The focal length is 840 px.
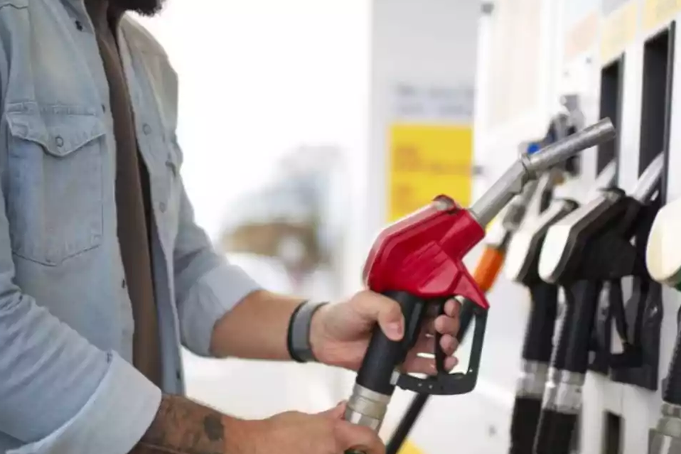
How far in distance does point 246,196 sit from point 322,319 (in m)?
2.09

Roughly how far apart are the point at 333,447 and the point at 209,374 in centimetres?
243

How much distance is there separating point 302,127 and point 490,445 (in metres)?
1.68

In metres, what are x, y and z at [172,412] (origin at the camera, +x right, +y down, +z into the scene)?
(-0.14, 0.15, 0.69)

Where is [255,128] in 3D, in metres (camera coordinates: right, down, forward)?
(-0.30, -0.34, 2.96)

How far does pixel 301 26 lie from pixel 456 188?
0.77 metres

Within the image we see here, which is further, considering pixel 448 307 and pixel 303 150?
pixel 303 150

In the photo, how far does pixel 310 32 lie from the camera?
2940 mm

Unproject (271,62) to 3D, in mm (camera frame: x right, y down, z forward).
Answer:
(-240, -568, 2911)

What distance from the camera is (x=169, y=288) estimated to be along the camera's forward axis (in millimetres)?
950

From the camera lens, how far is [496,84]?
166cm

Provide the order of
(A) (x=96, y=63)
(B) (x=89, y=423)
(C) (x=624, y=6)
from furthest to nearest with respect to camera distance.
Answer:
(C) (x=624, y=6) → (A) (x=96, y=63) → (B) (x=89, y=423)

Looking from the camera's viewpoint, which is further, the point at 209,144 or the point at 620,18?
the point at 209,144

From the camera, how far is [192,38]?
2788 millimetres

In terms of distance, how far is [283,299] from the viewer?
1042 mm

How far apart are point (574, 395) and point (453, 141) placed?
210 centimetres

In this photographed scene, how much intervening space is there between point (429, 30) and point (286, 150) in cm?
67

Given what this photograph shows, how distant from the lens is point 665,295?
0.82 m

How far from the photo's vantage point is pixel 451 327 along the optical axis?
728 millimetres

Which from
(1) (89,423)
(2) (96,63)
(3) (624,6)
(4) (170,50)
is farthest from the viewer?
(4) (170,50)

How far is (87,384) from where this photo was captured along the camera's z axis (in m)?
0.65

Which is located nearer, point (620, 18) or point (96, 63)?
point (96, 63)

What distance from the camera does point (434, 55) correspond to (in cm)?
278
